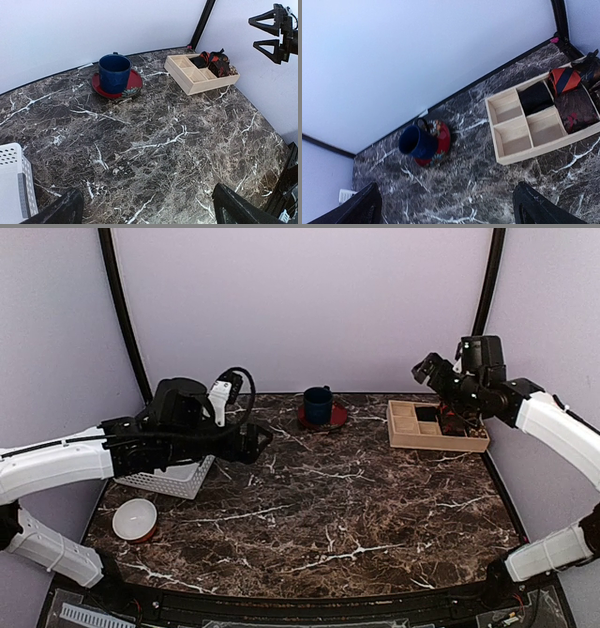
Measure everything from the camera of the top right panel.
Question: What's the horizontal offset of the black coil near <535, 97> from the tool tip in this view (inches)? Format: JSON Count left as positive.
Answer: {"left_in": -7}

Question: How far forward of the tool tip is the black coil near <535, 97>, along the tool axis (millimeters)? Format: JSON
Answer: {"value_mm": 229}

